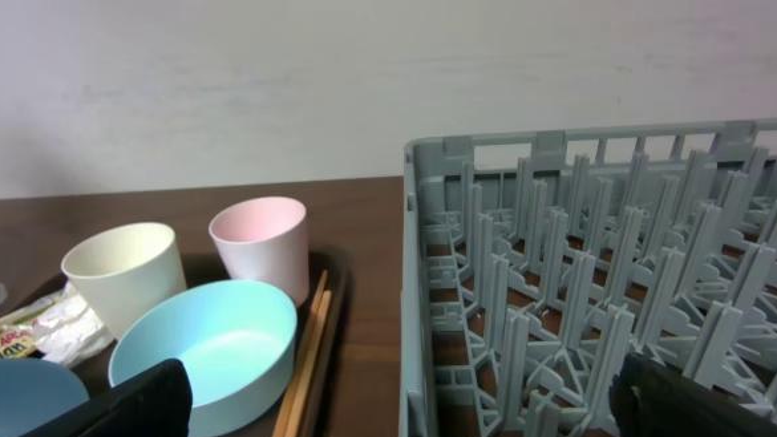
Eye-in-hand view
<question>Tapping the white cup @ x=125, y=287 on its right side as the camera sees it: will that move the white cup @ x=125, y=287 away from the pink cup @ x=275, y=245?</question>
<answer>yes</answer>
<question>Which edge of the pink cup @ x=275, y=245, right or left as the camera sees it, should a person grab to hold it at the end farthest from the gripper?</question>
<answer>left</answer>
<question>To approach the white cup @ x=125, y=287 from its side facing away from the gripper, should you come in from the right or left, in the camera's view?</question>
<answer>left</answer>
